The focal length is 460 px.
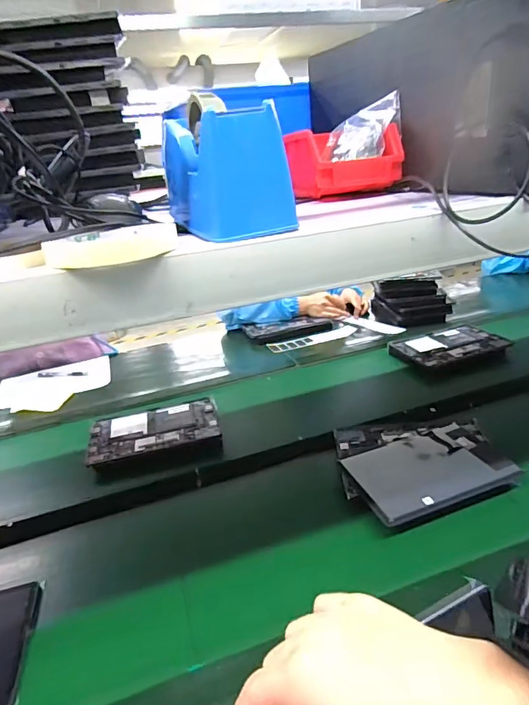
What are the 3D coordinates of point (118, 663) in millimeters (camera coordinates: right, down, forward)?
(-167, 357, 524)

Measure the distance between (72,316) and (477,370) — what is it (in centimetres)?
115.4

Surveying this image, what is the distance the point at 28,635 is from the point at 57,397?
27.14 inches

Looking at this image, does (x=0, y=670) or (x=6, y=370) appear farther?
(x=6, y=370)

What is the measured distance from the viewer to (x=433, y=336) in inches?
48.47

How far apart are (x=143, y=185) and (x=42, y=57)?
7.95 inches

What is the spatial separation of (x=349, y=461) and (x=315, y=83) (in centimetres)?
59.3

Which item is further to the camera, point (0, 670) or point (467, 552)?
point (467, 552)

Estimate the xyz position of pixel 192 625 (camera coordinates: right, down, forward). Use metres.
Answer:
(-0.088, 0.333, 0.556)

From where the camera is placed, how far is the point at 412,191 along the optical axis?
54.5cm

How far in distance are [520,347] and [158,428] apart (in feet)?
3.865

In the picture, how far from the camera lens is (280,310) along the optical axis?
1.426 m

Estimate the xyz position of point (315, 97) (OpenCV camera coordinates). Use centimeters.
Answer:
(7.8, -38.7, 69.3)

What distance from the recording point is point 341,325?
4.656 feet

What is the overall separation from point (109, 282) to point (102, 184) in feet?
1.334

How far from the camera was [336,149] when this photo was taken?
23.72 inches

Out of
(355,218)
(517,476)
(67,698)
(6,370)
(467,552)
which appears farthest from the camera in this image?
(6,370)

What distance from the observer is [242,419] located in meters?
1.300

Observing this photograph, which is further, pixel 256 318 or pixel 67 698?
pixel 256 318

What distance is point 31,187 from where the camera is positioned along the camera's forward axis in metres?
0.372

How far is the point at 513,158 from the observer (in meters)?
0.418

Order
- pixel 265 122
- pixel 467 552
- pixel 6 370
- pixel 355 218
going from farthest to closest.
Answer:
pixel 6 370 → pixel 467 552 → pixel 355 218 → pixel 265 122

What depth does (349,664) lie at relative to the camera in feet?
0.791
